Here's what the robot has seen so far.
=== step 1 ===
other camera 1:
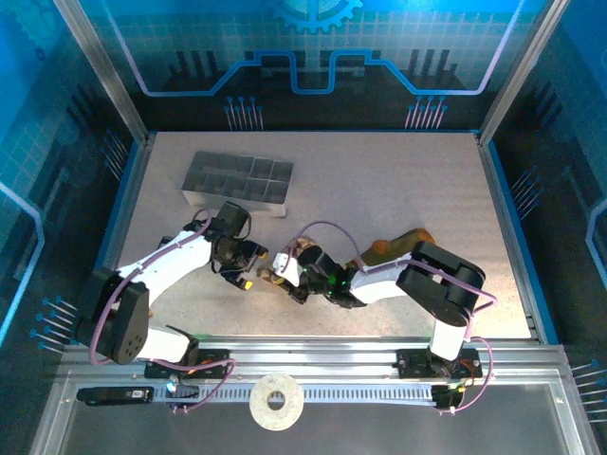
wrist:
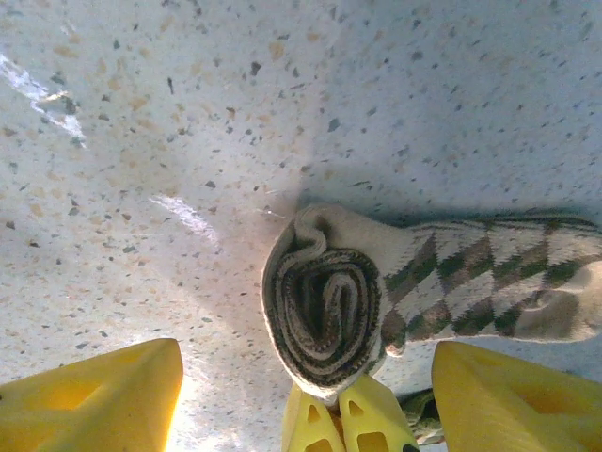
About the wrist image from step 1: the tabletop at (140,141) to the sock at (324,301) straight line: 7.5 cm
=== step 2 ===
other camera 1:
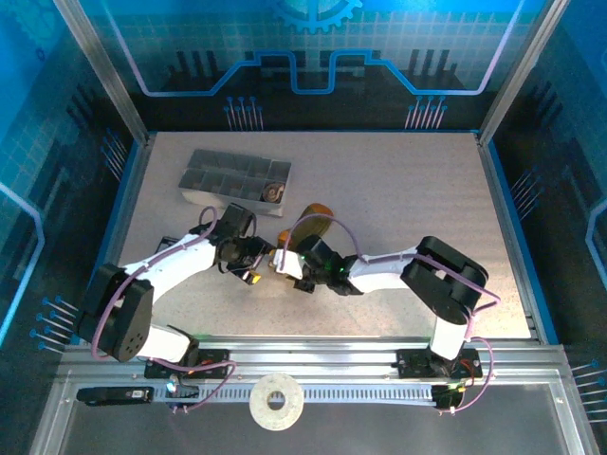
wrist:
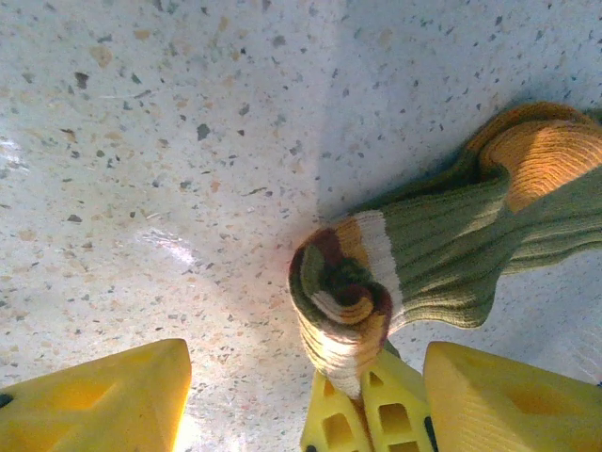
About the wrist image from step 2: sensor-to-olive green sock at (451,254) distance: 15.5 cm
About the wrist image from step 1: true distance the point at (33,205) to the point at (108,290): 3.9 cm
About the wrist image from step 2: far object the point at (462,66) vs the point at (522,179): The point at (522,179)
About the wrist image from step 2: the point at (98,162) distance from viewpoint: 8.8 cm
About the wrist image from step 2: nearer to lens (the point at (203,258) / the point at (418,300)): The point at (203,258)
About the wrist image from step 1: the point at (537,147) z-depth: 13.3 cm
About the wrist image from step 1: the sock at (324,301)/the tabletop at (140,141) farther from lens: The sock
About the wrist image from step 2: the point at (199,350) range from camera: 14.5 cm
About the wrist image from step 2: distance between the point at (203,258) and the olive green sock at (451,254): 10.3 cm
